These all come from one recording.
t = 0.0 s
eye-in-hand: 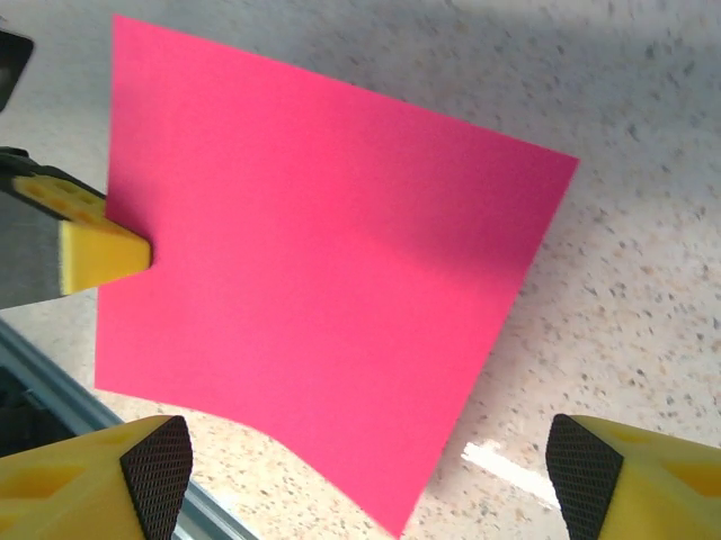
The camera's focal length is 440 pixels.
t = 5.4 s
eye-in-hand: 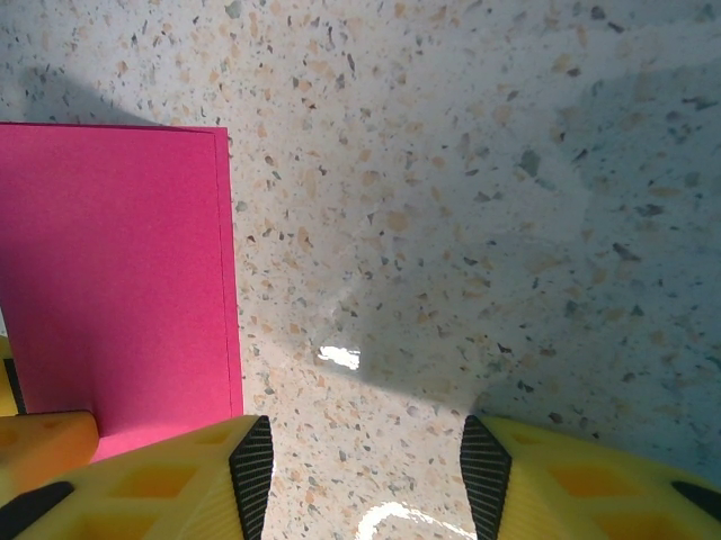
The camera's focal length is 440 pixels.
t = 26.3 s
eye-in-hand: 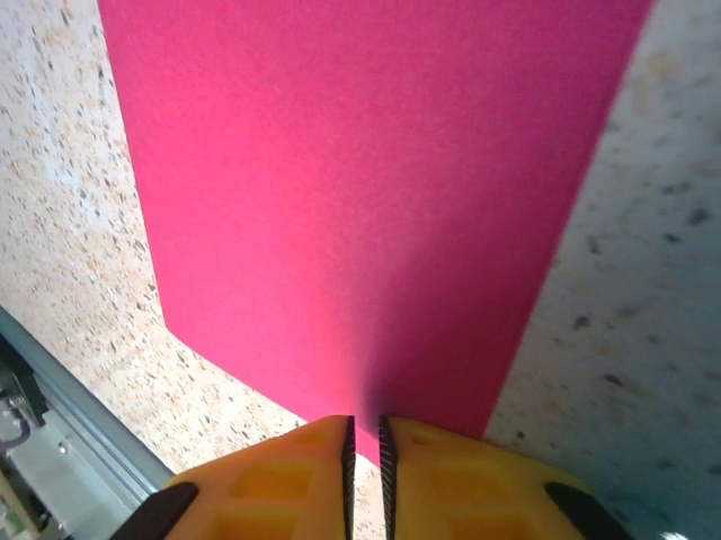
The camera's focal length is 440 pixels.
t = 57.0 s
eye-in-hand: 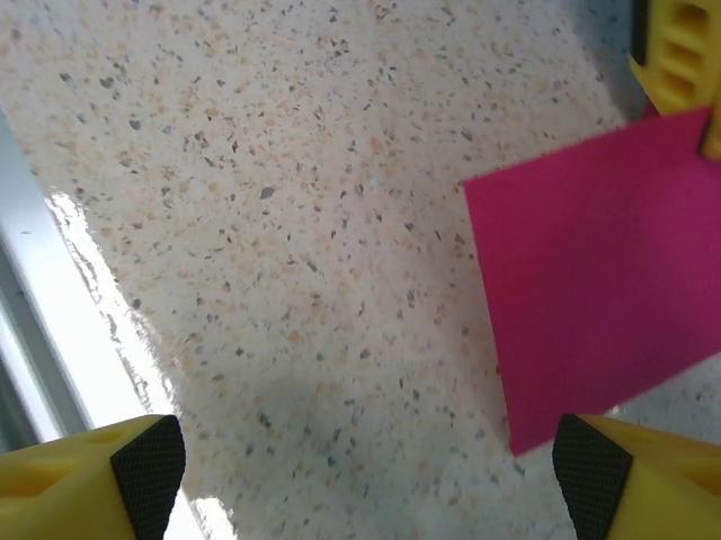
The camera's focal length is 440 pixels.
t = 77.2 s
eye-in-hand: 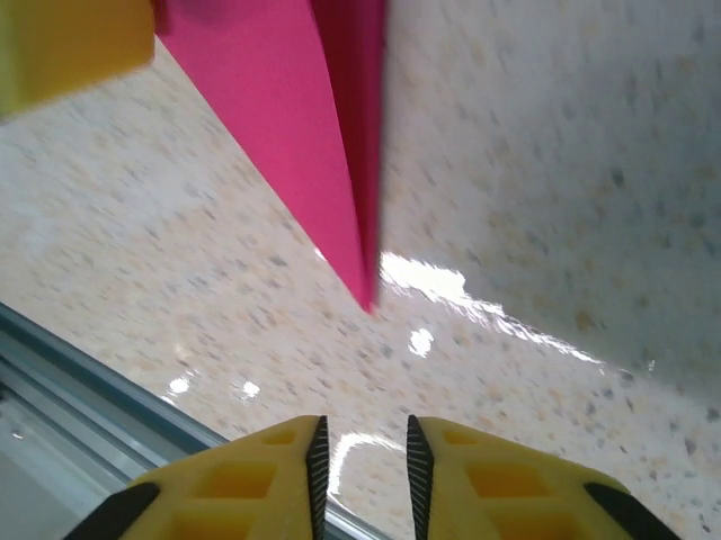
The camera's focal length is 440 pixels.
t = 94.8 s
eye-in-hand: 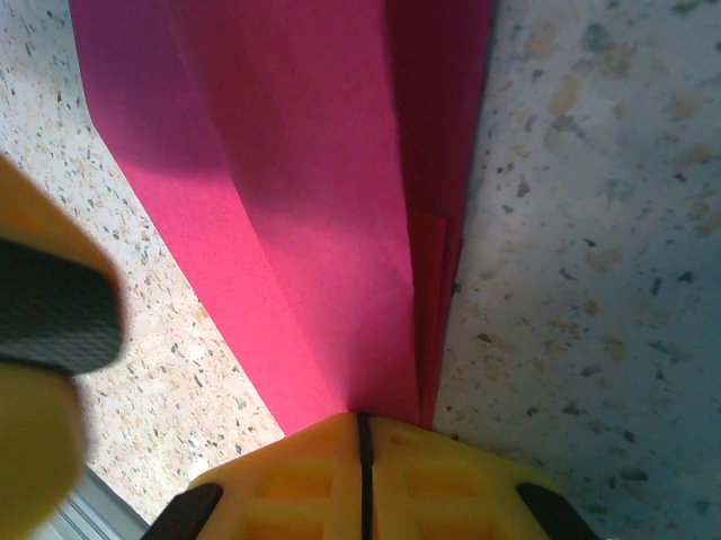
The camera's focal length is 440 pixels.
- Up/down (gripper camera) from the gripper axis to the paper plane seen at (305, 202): up
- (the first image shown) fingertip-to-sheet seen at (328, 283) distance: 11 centimetres
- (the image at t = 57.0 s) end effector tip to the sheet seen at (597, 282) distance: 9 centimetres
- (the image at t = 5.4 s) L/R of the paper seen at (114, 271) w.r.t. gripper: left
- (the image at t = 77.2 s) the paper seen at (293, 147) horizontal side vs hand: left
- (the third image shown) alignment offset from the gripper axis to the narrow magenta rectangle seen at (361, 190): 0 centimetres to the left and 5 centimetres up
